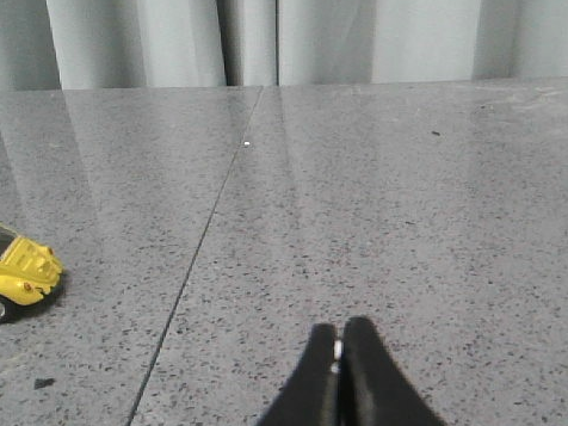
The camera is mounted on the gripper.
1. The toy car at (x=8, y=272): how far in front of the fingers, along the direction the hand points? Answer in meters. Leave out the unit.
0.144
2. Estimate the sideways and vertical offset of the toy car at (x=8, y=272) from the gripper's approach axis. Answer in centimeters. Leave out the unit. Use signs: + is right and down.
-15.4, 5.3
